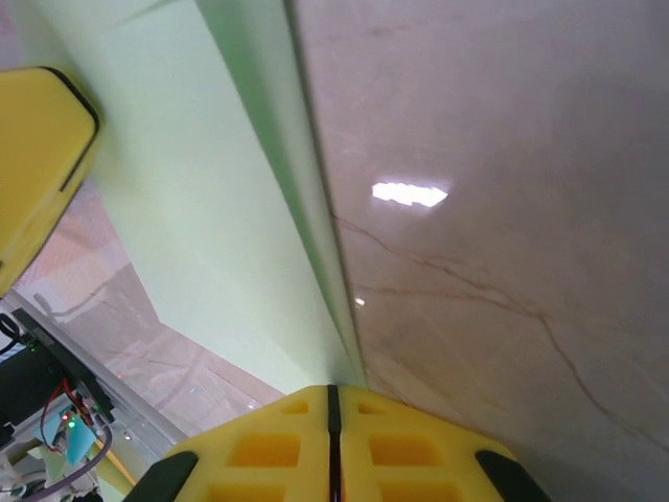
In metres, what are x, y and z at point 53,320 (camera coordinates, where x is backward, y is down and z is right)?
(-0.355, 0.059, -0.241)

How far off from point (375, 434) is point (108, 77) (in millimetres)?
90

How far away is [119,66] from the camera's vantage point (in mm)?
83

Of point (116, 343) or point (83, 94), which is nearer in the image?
point (83, 94)

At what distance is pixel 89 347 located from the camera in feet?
1.01

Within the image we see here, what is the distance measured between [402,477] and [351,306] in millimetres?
28

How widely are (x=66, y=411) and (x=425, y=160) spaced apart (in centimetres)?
53.6

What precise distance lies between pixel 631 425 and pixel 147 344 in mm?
184

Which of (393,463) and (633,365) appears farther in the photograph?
(393,463)

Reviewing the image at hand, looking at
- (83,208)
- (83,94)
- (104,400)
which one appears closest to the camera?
(83,94)

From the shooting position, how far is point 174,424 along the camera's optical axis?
24.9 centimetres

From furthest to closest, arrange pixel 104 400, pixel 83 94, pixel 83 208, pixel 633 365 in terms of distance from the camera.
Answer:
pixel 104 400, pixel 83 208, pixel 83 94, pixel 633 365

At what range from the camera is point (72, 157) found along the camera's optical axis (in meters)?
0.09

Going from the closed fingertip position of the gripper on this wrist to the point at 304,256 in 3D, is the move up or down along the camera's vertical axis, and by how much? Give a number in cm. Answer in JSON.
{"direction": "up", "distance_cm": 3.4}

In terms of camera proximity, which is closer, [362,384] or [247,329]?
[362,384]

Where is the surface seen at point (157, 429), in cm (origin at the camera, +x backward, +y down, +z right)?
(-29.7, 12.9, -12.5)

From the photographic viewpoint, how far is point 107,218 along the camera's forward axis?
134 mm

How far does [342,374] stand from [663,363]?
0.191ft

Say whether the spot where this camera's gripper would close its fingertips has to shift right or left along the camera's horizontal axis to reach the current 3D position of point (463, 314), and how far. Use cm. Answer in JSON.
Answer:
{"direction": "right", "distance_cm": 1.8}

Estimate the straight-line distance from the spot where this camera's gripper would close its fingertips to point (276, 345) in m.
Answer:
0.02

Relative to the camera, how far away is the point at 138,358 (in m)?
0.21

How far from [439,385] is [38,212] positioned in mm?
87

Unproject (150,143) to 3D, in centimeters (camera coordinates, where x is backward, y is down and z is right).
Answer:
(-9.1, -2.4, -4.0)

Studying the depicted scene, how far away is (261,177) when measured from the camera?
0.07 metres

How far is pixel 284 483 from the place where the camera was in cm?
5.6

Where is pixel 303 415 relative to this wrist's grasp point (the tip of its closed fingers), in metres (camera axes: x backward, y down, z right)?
(0.018, -0.005, -0.006)

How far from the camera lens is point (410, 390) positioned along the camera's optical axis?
0.08 m
